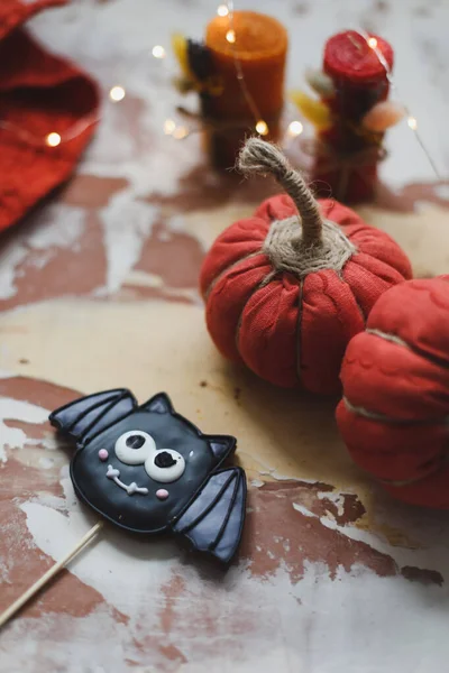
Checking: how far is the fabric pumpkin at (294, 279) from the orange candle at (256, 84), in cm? 17.4 centimetres
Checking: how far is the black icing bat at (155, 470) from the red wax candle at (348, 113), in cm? 25.3 centimetres
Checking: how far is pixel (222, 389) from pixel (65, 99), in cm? 28.5 centimetres
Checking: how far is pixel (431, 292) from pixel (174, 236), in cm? 22.1 centimetres
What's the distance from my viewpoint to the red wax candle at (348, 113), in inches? 25.3 inches
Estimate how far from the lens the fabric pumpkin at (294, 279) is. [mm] 553 millimetres
